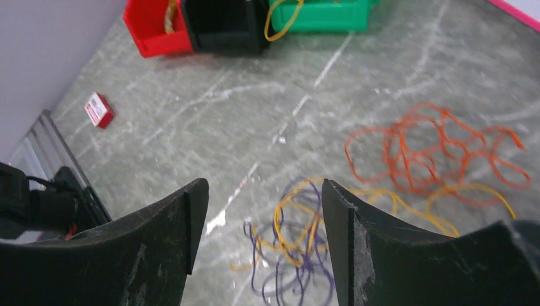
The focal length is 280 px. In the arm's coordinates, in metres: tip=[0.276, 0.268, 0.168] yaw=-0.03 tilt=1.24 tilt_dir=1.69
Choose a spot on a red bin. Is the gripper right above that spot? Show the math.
Red bin: pixel (156, 43)
Going straight down, the gripper lands at: (333, 216)
Gap right in the image ≈ -0.253 m
Gap up in the image ≈ 0.277 m
Image right, in the arm's axes = (cos(yaw), sin(yaw)) = (cos(-0.03), sin(-0.03)) = (1.000, -0.030)
Image up, in the arm's axes = (-sin(yaw), cos(yaw)) = (0.030, 1.000)
Move = gap right × image right + gap up × image up = -0.253 × (1.000, -0.030) + 0.277 × (0.030, 1.000) = (-0.245, 0.285) m
Goal = tip + move = (0.276, 0.268) + (-0.245, 0.285) = (0.031, 0.553) m
Length of the move = √((-0.245)² + 0.285²) = 0.376 m
Lined up (within 0.02 m)? 0.376 ≥ 0.02, so no
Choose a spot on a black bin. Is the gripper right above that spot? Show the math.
Black bin: pixel (223, 21)
Going straight down, the gripper lands at: (333, 216)
Gap right in the image ≈ -0.151 m
Gap up in the image ≈ 0.309 m
Image right, in the arm's axes = (cos(yaw), sin(yaw)) = (cos(-0.03), sin(-0.03)) = (1.000, -0.030)
Image up, in the arm's axes = (-sin(yaw), cos(yaw)) = (0.030, 1.000)
Move = gap right × image right + gap up × image up = -0.151 × (1.000, -0.030) + 0.309 × (0.030, 1.000) = (-0.142, 0.314) m
Goal = tip + move = (0.276, 0.268) + (-0.142, 0.314) = (0.134, 0.582) m
Length of the move = √((-0.142)² + 0.314²) = 0.345 m
Lined up (within 0.02 m)? 0.345 ≥ 0.02, so no
